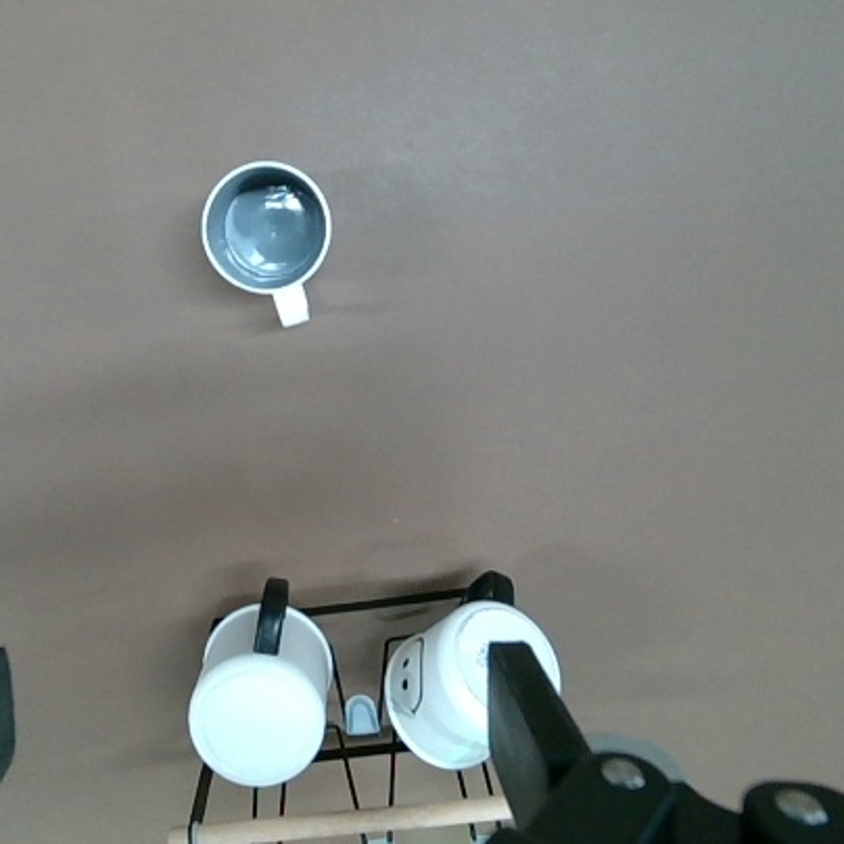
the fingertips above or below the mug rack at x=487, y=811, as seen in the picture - above
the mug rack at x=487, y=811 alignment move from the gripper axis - 12.6 cm right, then 24.9 cm down
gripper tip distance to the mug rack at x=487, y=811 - 40.8 cm
